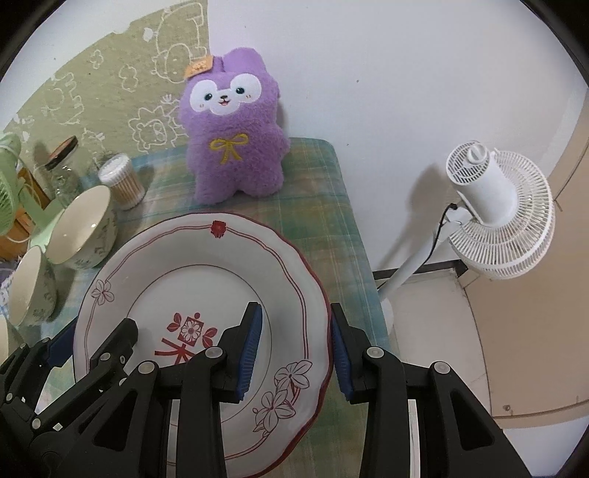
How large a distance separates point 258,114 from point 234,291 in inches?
8.16

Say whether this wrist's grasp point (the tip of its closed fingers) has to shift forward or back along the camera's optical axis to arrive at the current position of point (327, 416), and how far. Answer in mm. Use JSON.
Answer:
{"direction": "forward", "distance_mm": 26}

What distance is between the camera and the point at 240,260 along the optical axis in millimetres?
149

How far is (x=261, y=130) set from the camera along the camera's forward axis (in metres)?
0.238

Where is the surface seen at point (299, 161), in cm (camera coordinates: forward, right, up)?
(32.8, 1.0, 13.8)

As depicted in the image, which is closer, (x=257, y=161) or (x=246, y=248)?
(x=246, y=248)

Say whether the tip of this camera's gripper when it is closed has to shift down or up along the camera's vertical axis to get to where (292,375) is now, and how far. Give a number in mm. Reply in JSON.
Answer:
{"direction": "down", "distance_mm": 22}

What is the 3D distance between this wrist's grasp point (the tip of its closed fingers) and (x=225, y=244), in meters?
0.067

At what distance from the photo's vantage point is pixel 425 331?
2.865 feet

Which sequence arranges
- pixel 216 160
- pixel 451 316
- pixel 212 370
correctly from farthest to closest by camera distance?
pixel 451 316 > pixel 216 160 > pixel 212 370

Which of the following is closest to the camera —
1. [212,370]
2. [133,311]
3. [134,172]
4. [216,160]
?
[212,370]

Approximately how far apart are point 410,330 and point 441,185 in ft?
2.191

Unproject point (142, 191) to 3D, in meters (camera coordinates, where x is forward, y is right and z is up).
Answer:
(0.293, -0.237, 0.095)

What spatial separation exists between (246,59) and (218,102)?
0.279 ft

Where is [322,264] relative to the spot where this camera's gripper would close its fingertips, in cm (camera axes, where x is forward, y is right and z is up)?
(10.6, 3.0, 2.4)

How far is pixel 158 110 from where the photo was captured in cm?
27.8

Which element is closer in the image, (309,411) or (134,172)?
(309,411)

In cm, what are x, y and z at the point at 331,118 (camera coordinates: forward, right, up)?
(34.4, 6.7, 23.5)

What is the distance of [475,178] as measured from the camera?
252 millimetres

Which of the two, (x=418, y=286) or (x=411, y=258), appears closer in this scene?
(x=411, y=258)

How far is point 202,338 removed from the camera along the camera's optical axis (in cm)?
13.0

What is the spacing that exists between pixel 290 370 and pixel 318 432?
10.9cm

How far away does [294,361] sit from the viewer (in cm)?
10.2

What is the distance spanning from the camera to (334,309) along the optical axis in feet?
0.360

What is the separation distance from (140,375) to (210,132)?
24.8 centimetres

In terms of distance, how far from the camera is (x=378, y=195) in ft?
1.720

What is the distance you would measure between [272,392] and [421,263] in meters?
0.513
